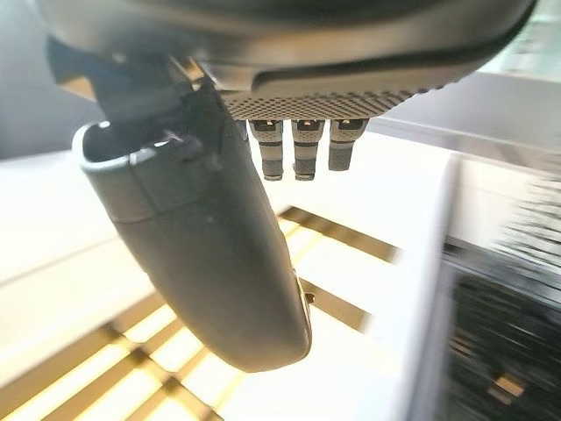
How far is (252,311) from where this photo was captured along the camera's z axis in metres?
0.067

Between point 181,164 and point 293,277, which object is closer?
point 181,164

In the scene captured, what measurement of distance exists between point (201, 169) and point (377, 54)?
38 millimetres

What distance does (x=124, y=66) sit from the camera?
0.043 meters

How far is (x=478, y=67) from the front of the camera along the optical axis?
0.173ft

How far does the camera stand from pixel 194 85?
47 millimetres

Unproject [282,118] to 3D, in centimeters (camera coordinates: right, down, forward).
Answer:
(0.1, -3.4, 8.8)

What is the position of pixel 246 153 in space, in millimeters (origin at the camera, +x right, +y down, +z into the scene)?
(-7, -14, 56)

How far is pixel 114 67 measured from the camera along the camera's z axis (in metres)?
0.043

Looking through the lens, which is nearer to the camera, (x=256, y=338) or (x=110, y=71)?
(x=110, y=71)

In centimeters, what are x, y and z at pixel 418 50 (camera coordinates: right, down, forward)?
(2.4, -3.0, 4.7)

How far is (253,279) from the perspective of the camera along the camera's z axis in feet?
0.204

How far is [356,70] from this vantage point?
0.172 feet

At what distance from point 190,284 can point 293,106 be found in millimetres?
55

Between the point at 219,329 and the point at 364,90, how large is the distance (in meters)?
0.068

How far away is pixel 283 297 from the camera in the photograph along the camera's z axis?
0.070m

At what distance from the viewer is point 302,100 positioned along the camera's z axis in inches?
2.77

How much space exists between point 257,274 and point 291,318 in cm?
2.1

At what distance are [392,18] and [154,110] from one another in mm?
42

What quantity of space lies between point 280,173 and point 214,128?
107 mm

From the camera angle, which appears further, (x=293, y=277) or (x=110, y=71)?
(x=293, y=277)
